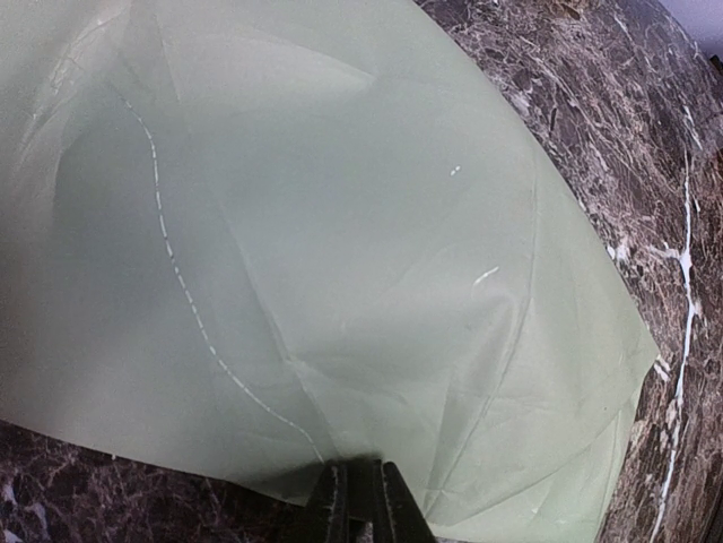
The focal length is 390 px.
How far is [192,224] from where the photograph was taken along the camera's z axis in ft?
0.30

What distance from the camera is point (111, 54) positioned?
0.304 feet

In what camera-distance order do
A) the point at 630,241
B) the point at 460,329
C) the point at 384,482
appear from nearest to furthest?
the point at 384,482
the point at 460,329
the point at 630,241

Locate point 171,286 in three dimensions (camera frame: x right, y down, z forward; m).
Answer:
(-0.044, 0.003, 0.087)

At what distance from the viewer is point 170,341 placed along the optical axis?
85 mm

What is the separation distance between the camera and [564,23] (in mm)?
184

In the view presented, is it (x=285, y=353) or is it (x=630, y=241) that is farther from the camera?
(x=630, y=241)

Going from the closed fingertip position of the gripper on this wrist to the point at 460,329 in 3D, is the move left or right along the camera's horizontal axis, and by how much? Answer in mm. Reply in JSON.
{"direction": "right", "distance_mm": 27}

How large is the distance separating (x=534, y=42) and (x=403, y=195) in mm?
146

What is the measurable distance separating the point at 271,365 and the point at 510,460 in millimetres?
76

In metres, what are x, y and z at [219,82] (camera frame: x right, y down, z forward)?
(-0.038, -0.055, 0.098)

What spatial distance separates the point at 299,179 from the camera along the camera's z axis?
0.10m

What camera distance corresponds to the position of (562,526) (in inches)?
4.13

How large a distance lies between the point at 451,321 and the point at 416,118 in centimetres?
6.1

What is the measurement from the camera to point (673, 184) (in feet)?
0.57

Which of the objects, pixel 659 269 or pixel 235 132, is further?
pixel 659 269

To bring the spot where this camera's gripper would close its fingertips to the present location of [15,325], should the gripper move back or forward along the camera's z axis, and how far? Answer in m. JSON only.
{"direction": "back", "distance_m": 0.020}

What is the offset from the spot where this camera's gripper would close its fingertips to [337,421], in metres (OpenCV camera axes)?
(-0.006, -0.017, 0.000)

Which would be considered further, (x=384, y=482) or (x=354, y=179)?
(x=354, y=179)

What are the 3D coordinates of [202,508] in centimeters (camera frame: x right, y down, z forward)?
(-4.0, 6.3, 8.5)

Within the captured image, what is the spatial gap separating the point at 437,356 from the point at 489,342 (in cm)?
1.6

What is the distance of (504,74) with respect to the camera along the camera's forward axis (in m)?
0.15

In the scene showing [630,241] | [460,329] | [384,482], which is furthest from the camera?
[630,241]

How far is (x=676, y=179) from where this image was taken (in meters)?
0.18

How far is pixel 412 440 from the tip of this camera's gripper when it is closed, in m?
0.02

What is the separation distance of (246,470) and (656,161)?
0.830ft

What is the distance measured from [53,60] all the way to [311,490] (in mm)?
154
